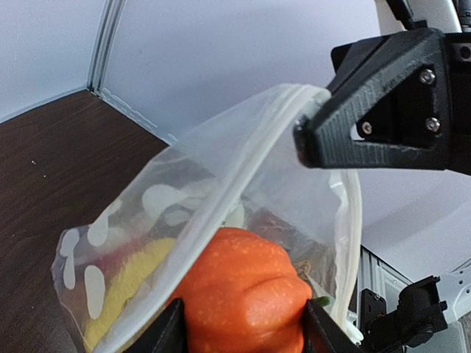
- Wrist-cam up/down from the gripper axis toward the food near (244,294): Up
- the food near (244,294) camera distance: 7.8 cm
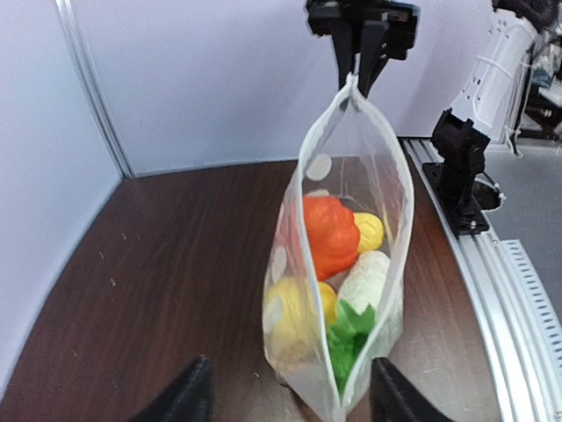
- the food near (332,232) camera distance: 24.9 cm
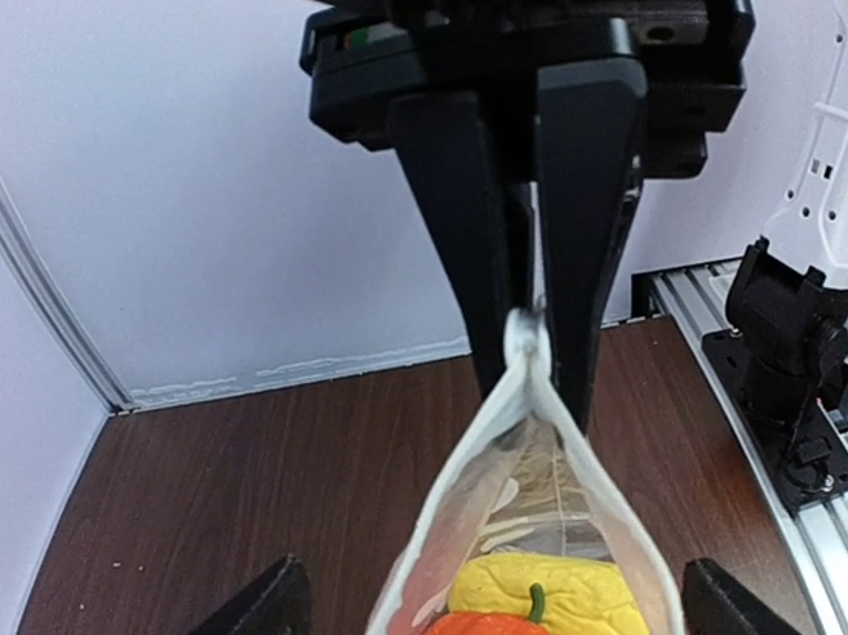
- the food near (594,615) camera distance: 18.6 cm
